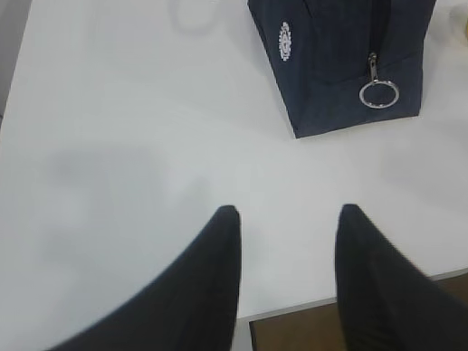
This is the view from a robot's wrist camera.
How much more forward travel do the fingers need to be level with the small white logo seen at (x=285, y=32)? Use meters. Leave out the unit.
0.314

